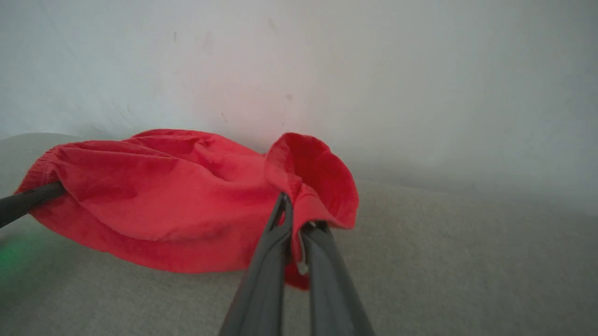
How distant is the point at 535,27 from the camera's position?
18.2cm

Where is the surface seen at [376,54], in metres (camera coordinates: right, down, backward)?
(0.082, -0.117, -0.240)

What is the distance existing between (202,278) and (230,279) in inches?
0.94

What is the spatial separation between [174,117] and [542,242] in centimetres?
51.9

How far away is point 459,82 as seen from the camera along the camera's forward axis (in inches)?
9.18

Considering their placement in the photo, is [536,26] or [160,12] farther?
[160,12]

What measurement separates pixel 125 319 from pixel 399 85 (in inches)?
13.08

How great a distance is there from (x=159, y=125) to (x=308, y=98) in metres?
0.322

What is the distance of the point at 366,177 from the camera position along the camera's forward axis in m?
0.373

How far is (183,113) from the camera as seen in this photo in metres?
0.401

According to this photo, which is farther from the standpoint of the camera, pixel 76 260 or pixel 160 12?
pixel 160 12

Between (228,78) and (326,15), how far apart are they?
158 millimetres

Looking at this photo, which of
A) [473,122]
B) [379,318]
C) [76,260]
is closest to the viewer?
[379,318]

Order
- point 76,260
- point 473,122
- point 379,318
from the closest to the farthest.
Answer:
point 379,318 < point 76,260 < point 473,122

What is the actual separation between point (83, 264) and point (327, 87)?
313 mm

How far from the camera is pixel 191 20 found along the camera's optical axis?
0.273 meters

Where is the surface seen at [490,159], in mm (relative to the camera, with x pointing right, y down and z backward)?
(242, -9, -283)

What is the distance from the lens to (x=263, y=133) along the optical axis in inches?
14.80

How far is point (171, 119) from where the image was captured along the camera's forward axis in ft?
1.389

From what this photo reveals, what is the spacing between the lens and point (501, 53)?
20.4 cm

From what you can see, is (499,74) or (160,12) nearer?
(499,74)

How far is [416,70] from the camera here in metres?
0.238

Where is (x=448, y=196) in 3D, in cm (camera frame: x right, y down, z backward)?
(15.5, 3.1, -23.5)
